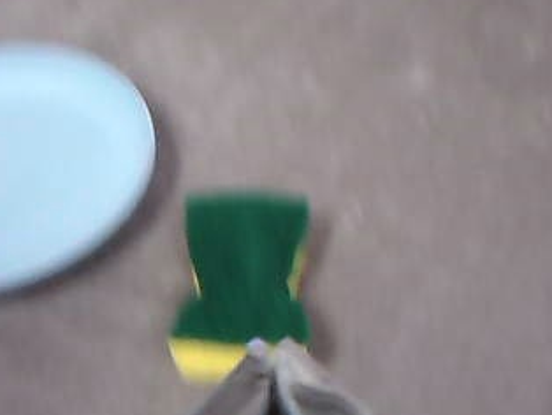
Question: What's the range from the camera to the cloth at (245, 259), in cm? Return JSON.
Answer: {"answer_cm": 40.3}

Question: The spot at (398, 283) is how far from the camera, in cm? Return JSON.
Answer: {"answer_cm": 43.3}

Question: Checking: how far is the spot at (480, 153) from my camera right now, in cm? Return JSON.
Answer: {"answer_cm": 49.2}

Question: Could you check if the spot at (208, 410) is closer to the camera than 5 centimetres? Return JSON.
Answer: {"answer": false}

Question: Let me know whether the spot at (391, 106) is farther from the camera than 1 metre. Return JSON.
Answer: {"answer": false}

